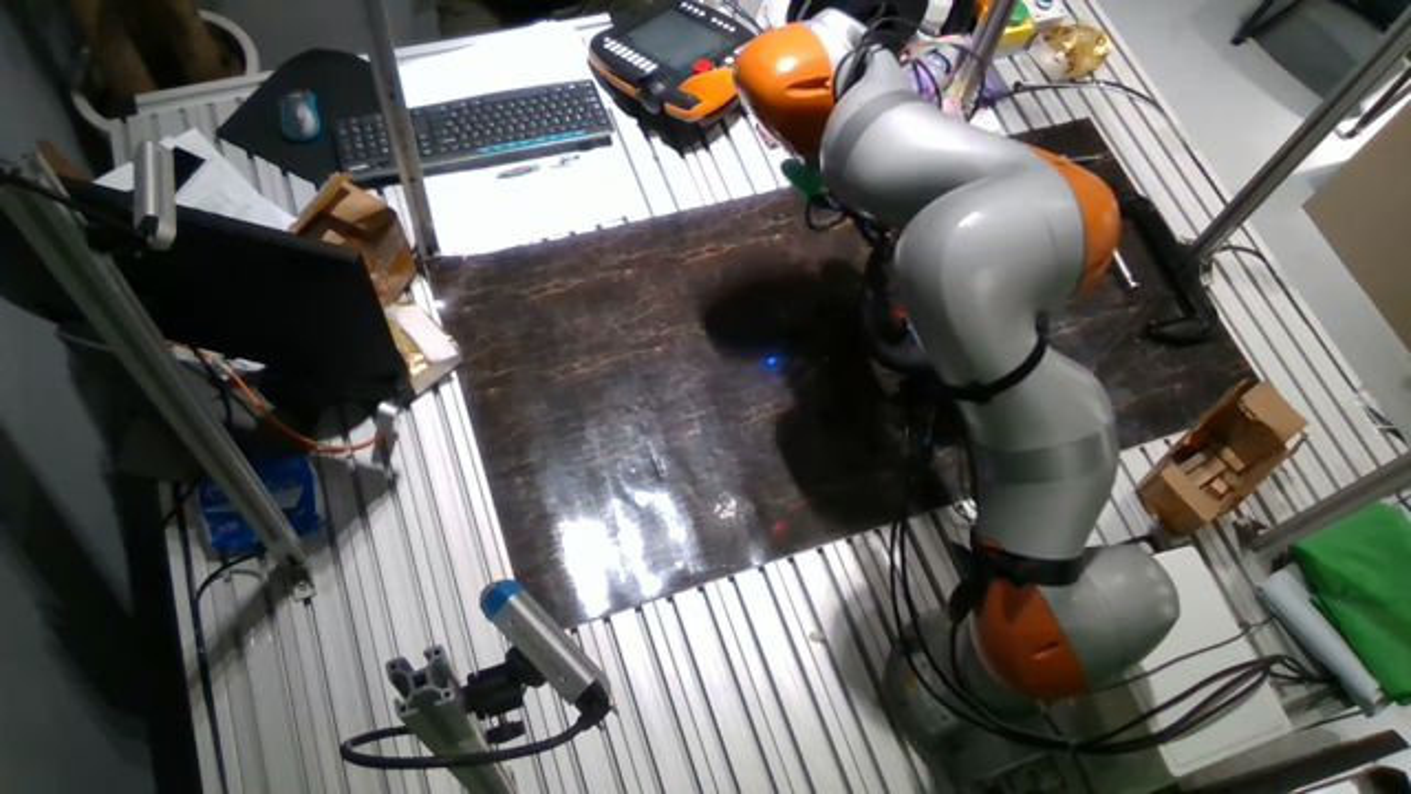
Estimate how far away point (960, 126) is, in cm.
99.9
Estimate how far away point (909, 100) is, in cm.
103.1
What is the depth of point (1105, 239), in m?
0.906
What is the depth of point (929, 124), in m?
1.002
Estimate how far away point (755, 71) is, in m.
1.149
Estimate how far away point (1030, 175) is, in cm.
90.9
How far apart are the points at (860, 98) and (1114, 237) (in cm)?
30.0
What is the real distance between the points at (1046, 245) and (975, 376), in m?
0.130
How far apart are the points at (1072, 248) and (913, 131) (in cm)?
21.2
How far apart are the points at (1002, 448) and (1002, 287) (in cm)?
16.1
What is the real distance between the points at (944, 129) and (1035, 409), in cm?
29.7
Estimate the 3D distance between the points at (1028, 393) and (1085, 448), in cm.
7.9
